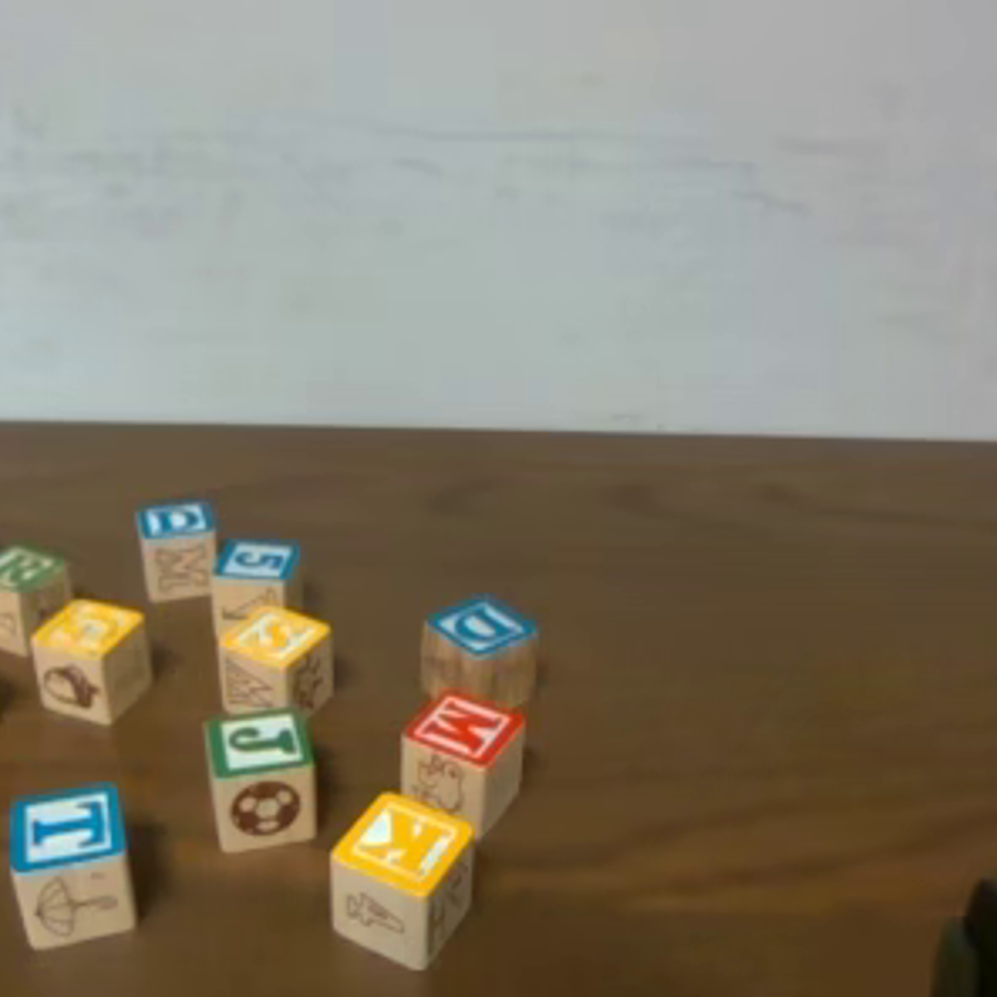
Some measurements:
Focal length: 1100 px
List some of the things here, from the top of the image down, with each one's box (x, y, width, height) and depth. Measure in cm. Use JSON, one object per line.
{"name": "wooden alphabet block", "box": [138, 502, 78, 101], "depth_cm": 44.6}
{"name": "wooden alphabet block", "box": [212, 539, 88, 98], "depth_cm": 41.5}
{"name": "wooden alphabet block", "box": [421, 596, 118, 111], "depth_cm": 37.6}
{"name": "wooden alphabet block", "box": [30, 600, 122, 124], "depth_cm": 37.4}
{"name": "wooden alphabet block", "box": [219, 606, 114, 108], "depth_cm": 37.3}
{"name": "wooden alphabet block", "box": [401, 690, 124, 149], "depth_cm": 32.8}
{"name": "wooden alphabet block", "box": [205, 711, 112, 141], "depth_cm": 32.4}
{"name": "wooden alphabet block", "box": [10, 785, 128, 165], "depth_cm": 29.5}
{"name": "wooden alphabet block", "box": [330, 795, 145, 175], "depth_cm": 28.6}

